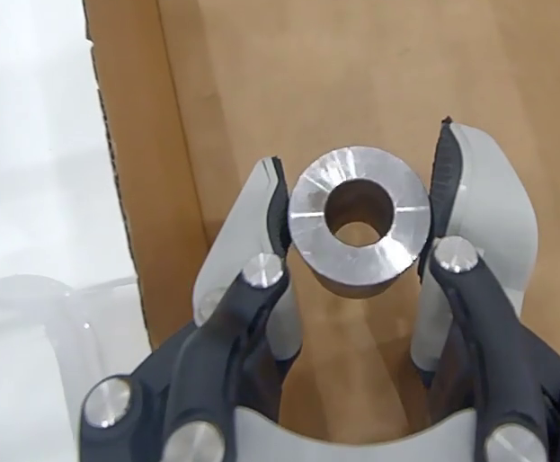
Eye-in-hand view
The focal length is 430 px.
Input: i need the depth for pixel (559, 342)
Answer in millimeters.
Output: ~178 millimetres
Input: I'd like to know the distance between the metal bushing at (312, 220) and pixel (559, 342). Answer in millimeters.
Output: ~143 millimetres
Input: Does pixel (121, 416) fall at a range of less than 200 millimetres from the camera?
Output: Yes
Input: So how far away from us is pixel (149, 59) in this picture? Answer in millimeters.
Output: ~181 millimetres
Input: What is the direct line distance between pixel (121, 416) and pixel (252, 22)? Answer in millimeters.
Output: ~173 millimetres
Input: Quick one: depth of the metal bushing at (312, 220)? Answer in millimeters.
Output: ~112 millimetres
